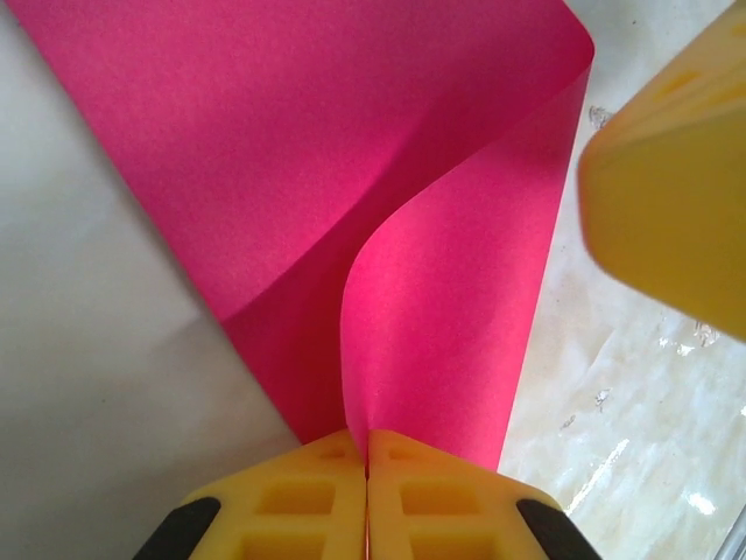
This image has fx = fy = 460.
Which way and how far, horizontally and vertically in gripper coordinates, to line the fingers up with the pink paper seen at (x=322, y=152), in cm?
left: 0.9 / up: 5.7
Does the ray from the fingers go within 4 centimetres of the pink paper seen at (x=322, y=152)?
no
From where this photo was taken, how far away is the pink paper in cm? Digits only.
8.4
